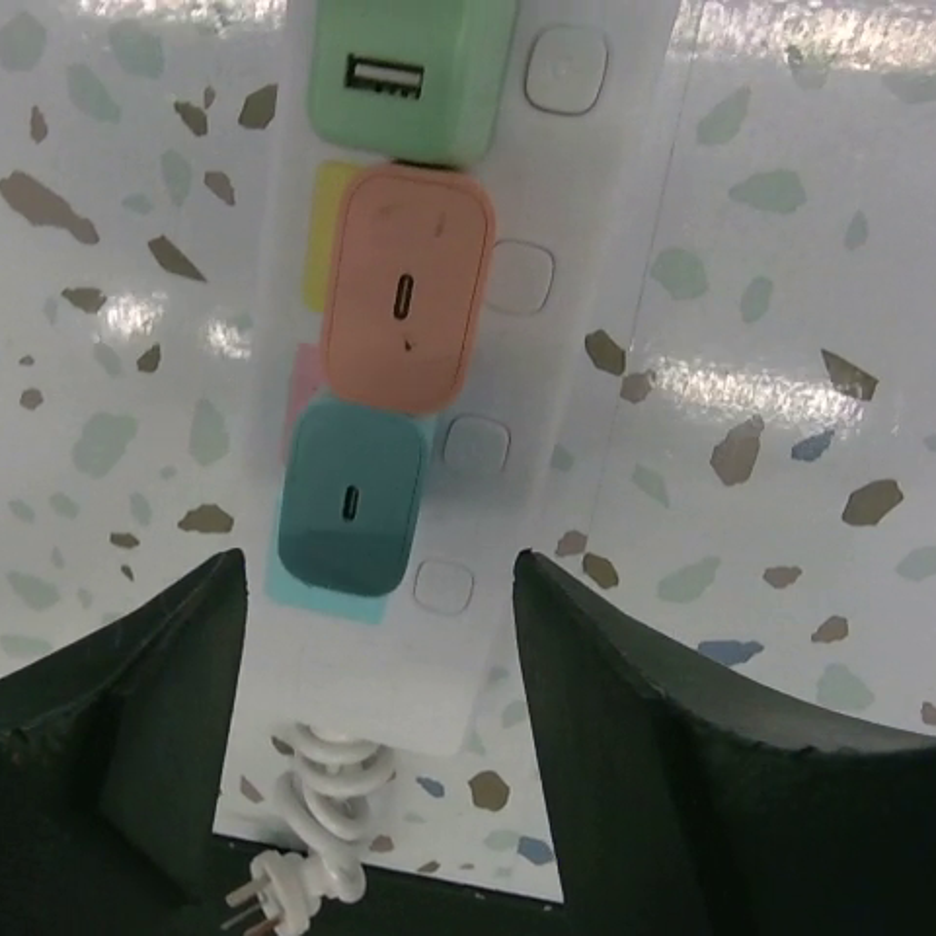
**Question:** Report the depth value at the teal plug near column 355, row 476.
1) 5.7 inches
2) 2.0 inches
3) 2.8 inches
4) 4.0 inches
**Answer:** 1)

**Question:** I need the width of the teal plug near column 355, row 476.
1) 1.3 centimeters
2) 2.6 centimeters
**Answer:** 2)

